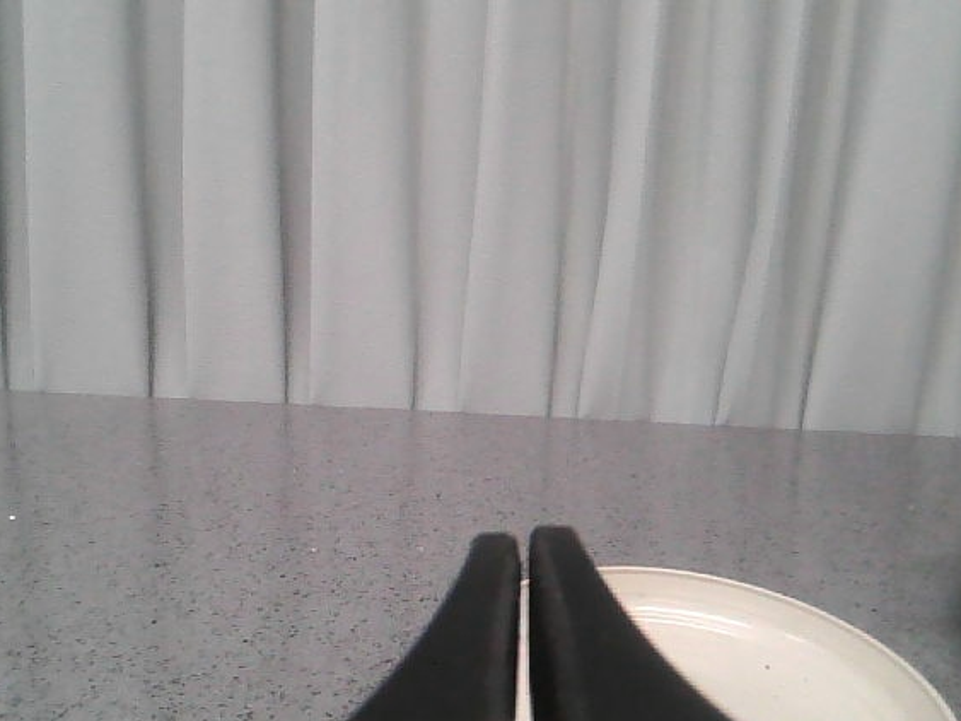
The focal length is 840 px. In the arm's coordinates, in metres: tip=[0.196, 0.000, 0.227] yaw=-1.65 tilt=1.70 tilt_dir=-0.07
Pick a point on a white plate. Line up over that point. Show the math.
White plate: pixel (806, 682)
Spot straight below the gripper: below the picture
Offset right in the picture ≈ 0.133 m
Offset up in the picture ≈ 0.208 m
Picture right, in the arm's axes = (cos(yaw), sin(yaw)) = (cos(-1.65), sin(-1.65)) = (-0.079, -0.997)
Picture up, in the arm's axes = (-sin(yaw), cos(yaw)) = (0.997, -0.079)
Move = offset right × picture right + offset up × picture up = 0.133 × (-0.079, -0.997) + 0.208 × (0.997, -0.079) = (0.197, -0.149) m
Target = tip + move = (0.196, 0.000) + (0.197, -0.149) = (0.393, -0.149) m
Length of the move = √(0.197² + (-0.149)²) = 0.247 m
Already lined up (within 0.02 m)? 0.247 ≥ 0.02, so no
